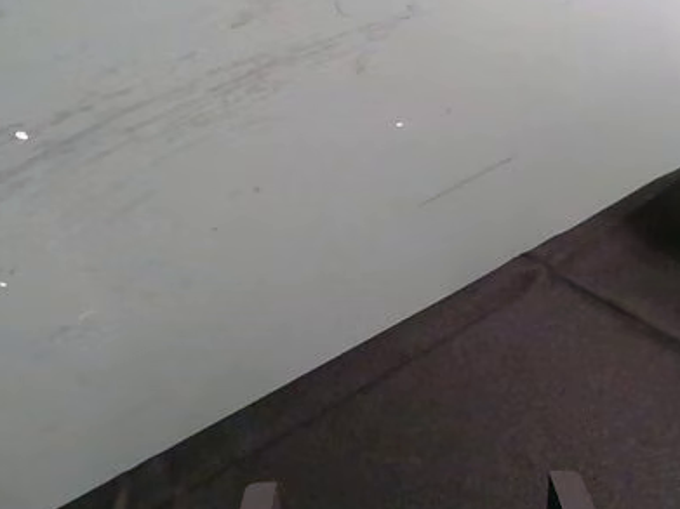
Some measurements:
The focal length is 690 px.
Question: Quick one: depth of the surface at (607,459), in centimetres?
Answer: 28.6 centimetres

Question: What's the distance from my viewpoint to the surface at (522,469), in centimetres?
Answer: 30.2 centimetres

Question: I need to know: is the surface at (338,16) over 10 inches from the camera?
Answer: Yes

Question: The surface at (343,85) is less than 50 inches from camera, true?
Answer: Yes

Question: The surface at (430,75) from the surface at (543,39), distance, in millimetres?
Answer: 130 millimetres

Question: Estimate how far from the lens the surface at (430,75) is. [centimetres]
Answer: 67.8 centimetres

